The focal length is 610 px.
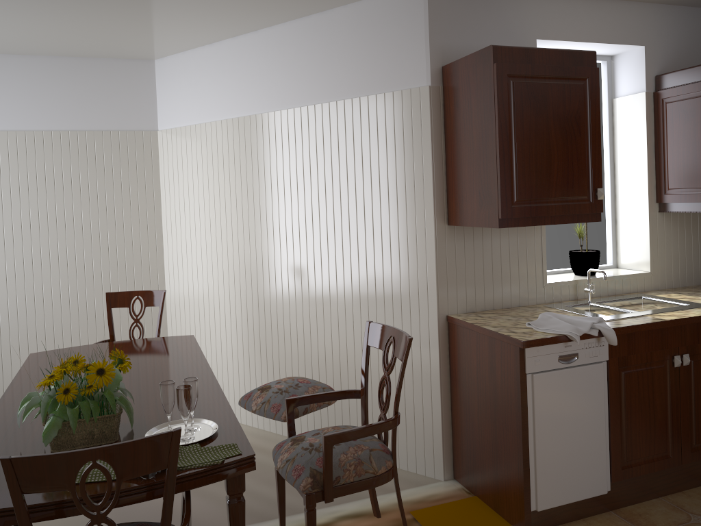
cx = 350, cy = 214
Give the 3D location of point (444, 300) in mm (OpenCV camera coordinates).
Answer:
(465, 423, 2988)

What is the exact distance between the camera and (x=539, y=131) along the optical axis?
2.62m

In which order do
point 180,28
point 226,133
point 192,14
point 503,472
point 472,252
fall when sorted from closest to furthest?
point 503,472, point 472,252, point 192,14, point 180,28, point 226,133

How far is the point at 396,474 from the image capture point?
2037mm

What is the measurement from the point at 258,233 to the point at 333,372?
3.13 feet

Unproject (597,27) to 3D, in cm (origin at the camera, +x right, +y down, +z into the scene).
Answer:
(135, -102, 330)

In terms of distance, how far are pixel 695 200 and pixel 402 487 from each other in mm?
2129

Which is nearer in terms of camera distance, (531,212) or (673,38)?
(531,212)

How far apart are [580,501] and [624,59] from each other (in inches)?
95.6

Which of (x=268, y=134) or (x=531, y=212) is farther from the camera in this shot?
(x=268, y=134)

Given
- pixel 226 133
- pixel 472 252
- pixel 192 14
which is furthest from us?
pixel 226 133

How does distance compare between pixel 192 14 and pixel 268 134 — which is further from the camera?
pixel 268 134

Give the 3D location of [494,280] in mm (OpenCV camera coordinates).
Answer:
(735, 336, 3085)

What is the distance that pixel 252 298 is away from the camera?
3.77 m

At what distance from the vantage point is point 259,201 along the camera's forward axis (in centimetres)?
369

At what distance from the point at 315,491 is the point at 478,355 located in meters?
1.13

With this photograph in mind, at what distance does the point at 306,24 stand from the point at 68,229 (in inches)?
84.4

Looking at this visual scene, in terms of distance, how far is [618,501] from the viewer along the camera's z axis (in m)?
2.65

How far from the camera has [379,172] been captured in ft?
10.3

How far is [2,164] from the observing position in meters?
3.95

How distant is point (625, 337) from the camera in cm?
264

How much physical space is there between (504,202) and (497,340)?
59 centimetres

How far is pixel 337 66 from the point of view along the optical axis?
329 cm
